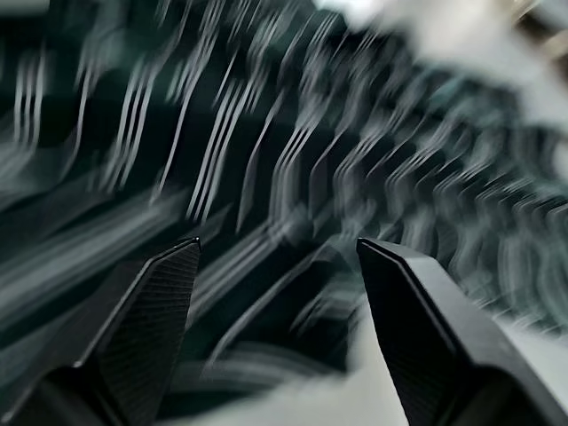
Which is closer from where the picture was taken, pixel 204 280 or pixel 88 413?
pixel 88 413

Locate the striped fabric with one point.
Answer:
(265, 160)

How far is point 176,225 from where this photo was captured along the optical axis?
0.120 m

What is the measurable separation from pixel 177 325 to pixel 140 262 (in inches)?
0.96

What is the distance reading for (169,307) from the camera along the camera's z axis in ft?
0.254

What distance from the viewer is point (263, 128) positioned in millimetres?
155

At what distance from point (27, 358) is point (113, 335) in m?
0.056

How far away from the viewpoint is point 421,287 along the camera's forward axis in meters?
0.062

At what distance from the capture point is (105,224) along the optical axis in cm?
11.0

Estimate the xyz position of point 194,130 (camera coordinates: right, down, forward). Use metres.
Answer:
(-0.046, -0.051, 0.138)

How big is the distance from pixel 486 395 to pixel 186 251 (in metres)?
0.085

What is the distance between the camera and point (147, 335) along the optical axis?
6.6 centimetres

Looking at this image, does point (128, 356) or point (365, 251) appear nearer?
point (128, 356)

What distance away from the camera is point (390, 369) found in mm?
75

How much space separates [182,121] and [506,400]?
154 mm

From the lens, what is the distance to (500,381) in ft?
0.152

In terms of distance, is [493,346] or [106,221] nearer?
[493,346]

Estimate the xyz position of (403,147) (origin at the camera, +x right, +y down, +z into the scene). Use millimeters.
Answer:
(86, -59, 195)
